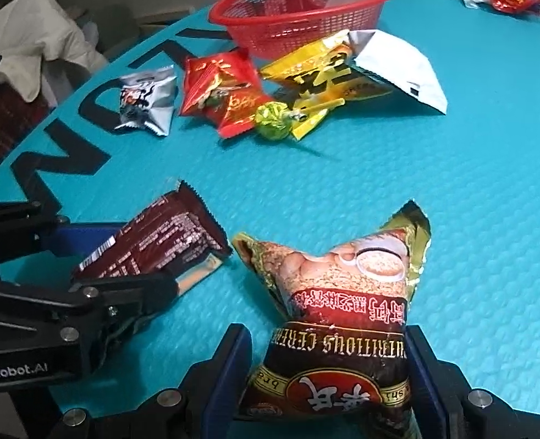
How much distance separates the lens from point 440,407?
0.063 metres

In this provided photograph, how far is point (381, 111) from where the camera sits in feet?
0.725

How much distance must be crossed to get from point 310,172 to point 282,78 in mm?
76

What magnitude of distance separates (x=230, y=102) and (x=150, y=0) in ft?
3.639

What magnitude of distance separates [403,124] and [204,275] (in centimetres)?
15.7

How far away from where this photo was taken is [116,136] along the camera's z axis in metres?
0.293

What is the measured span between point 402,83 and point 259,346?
17.7cm

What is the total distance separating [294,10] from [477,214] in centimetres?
28.5

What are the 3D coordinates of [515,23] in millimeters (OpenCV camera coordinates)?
(290, -258, 287)

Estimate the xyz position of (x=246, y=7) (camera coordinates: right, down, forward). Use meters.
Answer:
(-0.035, -0.238, 0.329)

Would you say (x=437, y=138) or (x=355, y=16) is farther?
(x=355, y=16)

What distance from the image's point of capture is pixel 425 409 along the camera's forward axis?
70 mm

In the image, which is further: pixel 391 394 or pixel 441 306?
pixel 441 306

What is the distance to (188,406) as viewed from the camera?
74 millimetres

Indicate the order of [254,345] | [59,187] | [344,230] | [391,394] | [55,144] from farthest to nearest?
[55,144] → [59,187] → [344,230] → [254,345] → [391,394]

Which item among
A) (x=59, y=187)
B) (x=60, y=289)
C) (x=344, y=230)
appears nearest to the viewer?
(x=60, y=289)

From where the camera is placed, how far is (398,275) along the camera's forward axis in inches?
4.11

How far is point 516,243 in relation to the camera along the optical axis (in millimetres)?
134

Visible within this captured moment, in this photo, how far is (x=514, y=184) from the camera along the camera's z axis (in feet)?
0.509

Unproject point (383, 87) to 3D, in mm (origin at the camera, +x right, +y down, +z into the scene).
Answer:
(74, -91, 208)

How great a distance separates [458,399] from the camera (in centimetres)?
6.4

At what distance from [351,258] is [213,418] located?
0.065 m

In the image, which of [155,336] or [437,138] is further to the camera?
[437,138]
